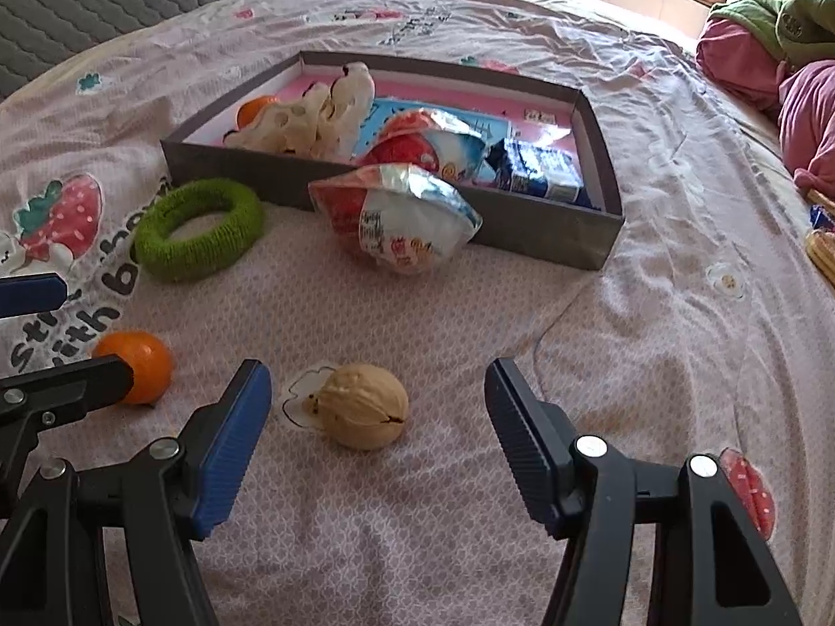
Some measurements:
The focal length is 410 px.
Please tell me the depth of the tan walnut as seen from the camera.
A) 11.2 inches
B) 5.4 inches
B
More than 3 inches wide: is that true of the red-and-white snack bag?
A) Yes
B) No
B
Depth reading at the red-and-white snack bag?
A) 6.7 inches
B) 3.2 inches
A
